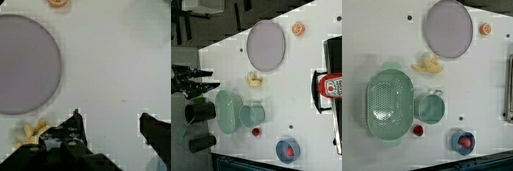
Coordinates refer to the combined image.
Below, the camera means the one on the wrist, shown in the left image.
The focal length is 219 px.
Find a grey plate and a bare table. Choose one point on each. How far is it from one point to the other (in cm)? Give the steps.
Grey plate: pixel (11, 64), depth ≈ 50.3 cm
Bare table: pixel (115, 71), depth ≈ 51.9 cm
Offset across the image ≈ 24.0 cm
Depth offset = 51.9 − 50.3 = 1.6 cm
Distance = √(offset across the image² + depth offset²) = √(24.0² + 1.6²) = 24.1 cm
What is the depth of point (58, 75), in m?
0.51
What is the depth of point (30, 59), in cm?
50.8
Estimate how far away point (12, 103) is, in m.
0.50
